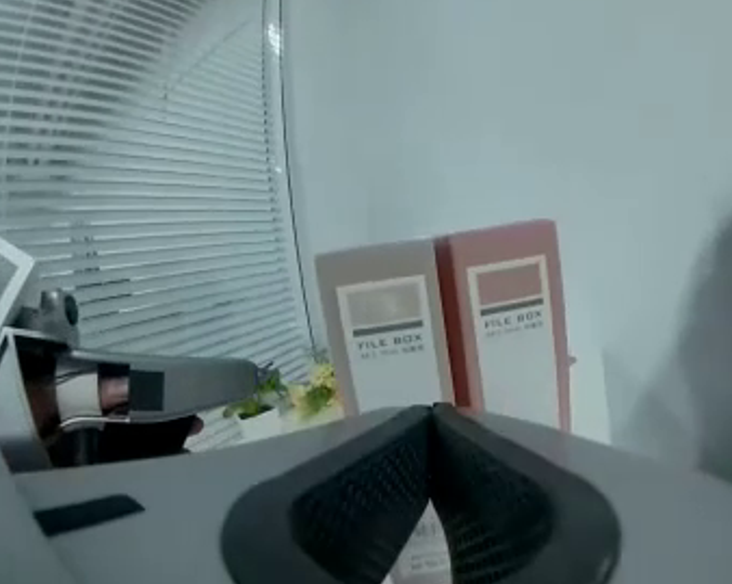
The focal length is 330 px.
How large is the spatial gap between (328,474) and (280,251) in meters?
0.740

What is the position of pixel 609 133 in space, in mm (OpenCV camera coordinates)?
(546, -355, 556)

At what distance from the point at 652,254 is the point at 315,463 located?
820 mm

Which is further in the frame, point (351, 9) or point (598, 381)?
point (351, 9)

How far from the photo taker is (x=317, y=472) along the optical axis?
7.1 centimetres

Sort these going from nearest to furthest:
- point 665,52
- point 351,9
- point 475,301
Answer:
point 475,301, point 665,52, point 351,9

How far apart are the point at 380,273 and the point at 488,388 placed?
81 mm

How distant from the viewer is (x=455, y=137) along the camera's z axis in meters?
0.770

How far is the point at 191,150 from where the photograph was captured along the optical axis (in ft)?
1.938

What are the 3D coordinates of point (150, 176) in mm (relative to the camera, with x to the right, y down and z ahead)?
(-391, -190, 529)

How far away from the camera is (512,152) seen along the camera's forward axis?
697 millimetres

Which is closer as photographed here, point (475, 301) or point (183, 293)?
point (475, 301)

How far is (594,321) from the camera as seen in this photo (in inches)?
26.23

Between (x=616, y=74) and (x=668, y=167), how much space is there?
25.6cm

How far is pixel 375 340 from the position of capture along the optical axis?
0.160 metres

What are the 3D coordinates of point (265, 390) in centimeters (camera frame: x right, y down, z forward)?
(-17.5, 17.0, 57.0)

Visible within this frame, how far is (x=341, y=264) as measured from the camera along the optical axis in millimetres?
156

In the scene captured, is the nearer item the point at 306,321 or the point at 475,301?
the point at 475,301

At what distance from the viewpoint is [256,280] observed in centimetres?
72.2

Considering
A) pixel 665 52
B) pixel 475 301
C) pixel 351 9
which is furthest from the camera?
pixel 351 9

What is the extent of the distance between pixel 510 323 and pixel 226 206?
0.652 meters

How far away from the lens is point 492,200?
75.0cm

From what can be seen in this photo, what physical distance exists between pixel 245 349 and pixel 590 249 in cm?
79.4
